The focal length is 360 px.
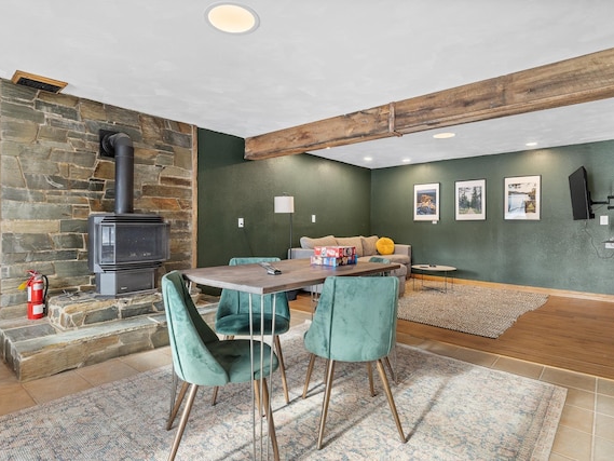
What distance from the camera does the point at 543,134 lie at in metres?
5.20

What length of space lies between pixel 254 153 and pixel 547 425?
4256mm

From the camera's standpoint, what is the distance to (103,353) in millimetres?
2882

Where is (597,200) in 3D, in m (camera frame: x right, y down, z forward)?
(4.41, -0.46, 5.68)

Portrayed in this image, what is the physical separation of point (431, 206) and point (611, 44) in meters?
4.91

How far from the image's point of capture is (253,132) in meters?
4.86

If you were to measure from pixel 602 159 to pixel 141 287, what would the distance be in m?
6.65

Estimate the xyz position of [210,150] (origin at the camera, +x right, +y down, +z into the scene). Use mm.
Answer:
(-1293, -1071, 4786)

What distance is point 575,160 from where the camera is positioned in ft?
19.2

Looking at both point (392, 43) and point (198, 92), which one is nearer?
point (392, 43)

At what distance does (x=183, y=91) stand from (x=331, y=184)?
4.06 metres

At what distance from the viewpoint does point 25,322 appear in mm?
3066

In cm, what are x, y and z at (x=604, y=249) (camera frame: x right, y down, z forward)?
(451, 29, 567)

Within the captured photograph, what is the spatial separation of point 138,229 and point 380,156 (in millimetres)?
4631

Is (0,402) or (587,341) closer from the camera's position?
(0,402)

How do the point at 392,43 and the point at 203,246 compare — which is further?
the point at 203,246

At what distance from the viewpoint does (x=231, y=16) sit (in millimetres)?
2168

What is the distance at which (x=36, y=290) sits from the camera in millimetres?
3153

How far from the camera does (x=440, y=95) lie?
337 centimetres

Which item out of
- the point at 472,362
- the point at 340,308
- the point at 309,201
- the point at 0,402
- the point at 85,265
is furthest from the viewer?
the point at 309,201

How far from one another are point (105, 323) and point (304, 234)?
12.5 feet

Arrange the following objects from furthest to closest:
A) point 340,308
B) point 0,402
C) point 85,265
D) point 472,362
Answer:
point 85,265
point 472,362
point 0,402
point 340,308

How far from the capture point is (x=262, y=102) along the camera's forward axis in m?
3.68
